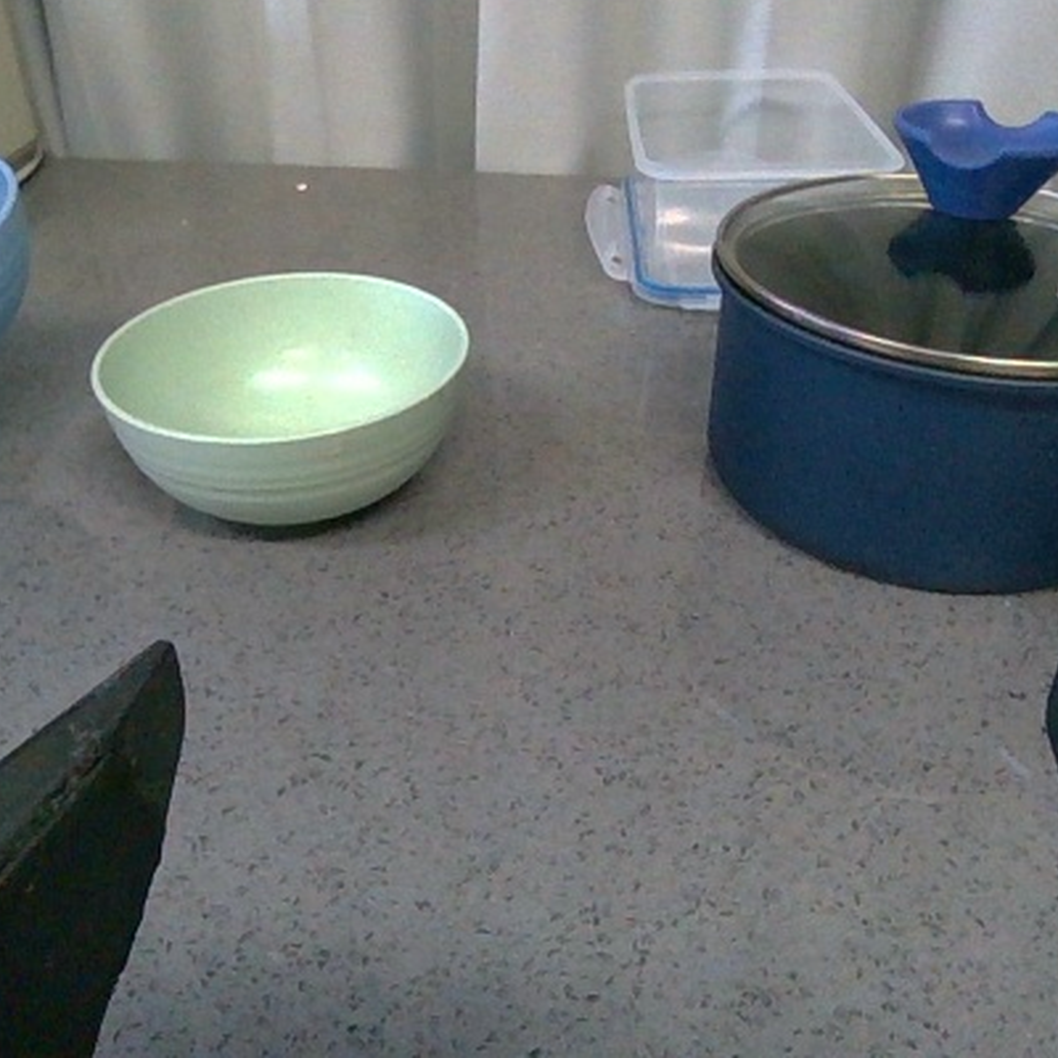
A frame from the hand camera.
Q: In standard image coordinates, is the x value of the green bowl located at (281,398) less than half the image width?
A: yes
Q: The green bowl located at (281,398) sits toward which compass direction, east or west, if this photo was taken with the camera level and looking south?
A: east
